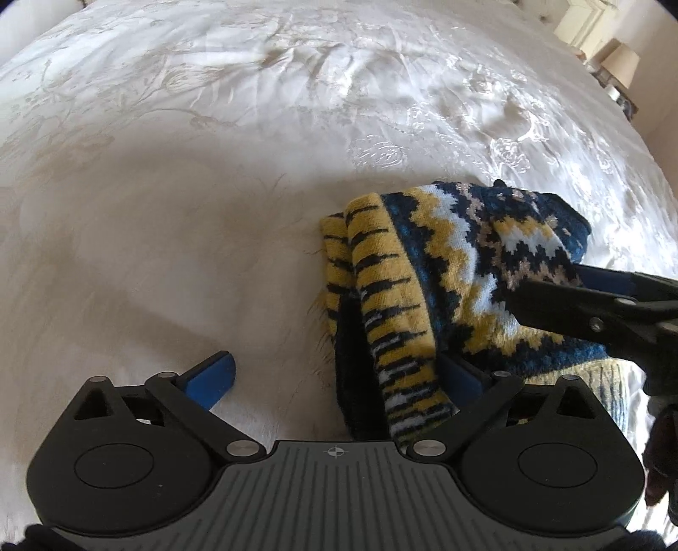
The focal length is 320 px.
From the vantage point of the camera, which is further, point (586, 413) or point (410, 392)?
point (410, 392)

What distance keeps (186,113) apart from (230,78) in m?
0.061

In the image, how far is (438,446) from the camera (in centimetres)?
6.0

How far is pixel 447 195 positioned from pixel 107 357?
0.203 meters

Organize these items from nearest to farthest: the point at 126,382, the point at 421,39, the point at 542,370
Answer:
the point at 126,382
the point at 542,370
the point at 421,39

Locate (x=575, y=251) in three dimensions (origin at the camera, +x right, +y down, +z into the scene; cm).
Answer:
(18.3, -2.4, 18.7)

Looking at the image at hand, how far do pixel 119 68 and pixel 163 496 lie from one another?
1.140 ft

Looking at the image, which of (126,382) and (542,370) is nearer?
(126,382)

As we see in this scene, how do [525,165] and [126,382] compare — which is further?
[525,165]

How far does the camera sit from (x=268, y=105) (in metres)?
0.212

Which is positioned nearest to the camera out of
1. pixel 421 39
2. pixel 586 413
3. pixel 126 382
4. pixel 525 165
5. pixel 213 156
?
pixel 586 413

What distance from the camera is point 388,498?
0.151 feet

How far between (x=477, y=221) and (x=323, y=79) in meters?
0.193

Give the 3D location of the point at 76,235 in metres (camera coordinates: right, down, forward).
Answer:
(-0.149, -0.027, 0.136)

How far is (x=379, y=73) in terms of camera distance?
0.282 metres

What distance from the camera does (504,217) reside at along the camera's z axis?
174 millimetres

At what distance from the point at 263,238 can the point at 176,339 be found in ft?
0.228

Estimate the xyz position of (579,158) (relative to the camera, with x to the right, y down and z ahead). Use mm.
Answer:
(377, -191, 348)

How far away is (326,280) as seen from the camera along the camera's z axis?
0.534 feet

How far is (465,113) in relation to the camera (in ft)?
0.974

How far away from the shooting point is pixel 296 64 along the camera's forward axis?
9.81 inches

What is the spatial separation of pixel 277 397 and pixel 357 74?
11.69 inches

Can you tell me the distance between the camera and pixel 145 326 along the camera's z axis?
0.429 ft
